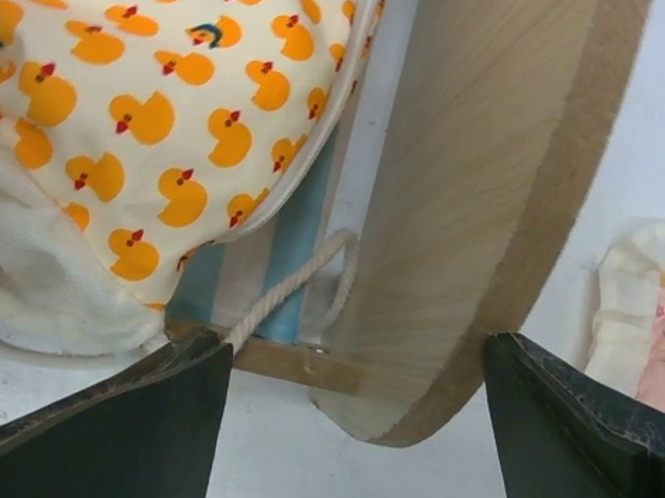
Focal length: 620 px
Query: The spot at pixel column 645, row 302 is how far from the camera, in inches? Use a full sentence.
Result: Seen from the camera, the spot at pixel column 645, row 302 lies at a depth of 14.4 inches.
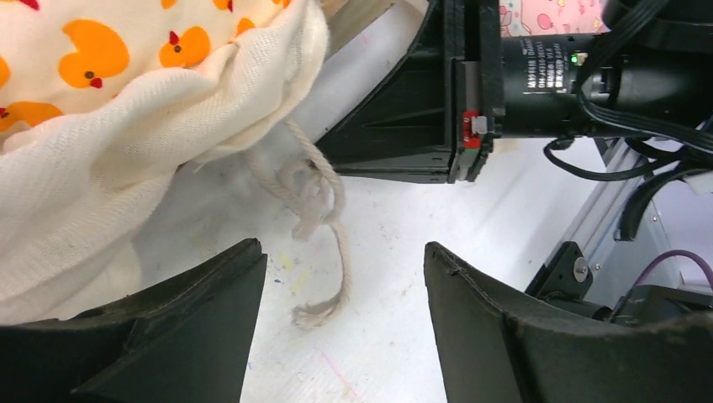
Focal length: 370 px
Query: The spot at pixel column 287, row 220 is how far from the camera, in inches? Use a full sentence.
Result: Seen from the camera, the spot at pixel column 287, row 220 lies at a depth of 10.5 inches.
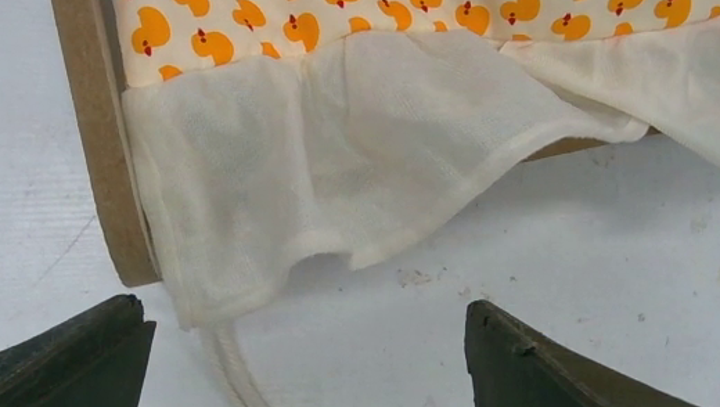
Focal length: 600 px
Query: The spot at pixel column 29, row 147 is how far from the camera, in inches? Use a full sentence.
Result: Seen from the camera, the spot at pixel column 29, row 147 lies at a depth of 12.6 inches.
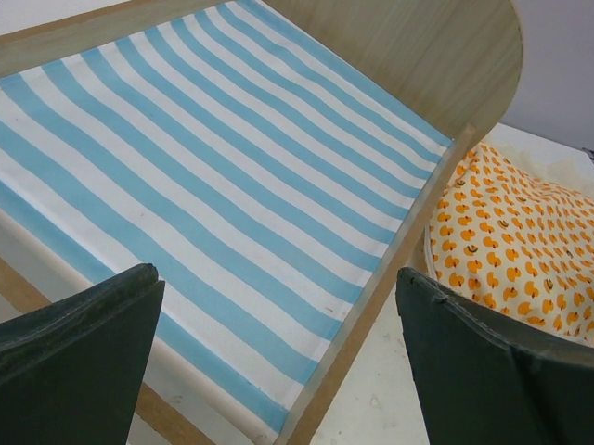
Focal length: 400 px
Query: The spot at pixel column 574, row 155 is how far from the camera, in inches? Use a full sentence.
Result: Seen from the camera, the spot at pixel column 574, row 155 lies at a depth of 34.4 inches.
